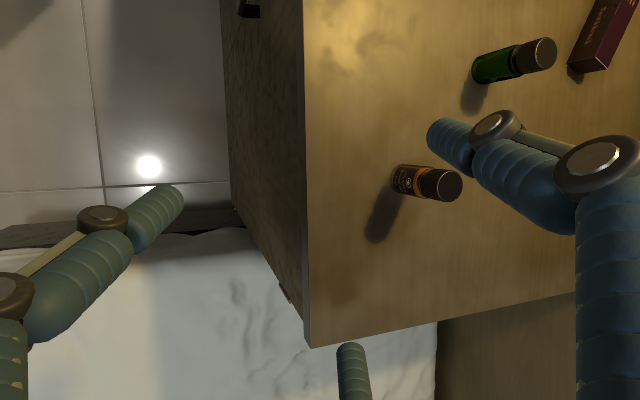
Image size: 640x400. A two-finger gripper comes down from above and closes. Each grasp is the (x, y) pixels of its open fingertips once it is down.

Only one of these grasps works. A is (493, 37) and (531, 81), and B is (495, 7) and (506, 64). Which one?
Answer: A

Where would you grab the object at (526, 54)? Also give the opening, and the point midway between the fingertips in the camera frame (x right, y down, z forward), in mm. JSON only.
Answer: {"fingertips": [[506, 31], [513, 92]], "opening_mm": 46, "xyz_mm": [150, -108, 274]}

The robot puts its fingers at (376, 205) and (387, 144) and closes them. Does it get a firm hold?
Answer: No

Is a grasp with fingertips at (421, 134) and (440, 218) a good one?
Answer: Yes

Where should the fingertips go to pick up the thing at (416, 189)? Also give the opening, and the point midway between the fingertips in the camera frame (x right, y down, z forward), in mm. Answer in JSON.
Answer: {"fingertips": [[416, 210], [427, 152]], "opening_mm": 45, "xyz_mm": [78, -14, 264]}

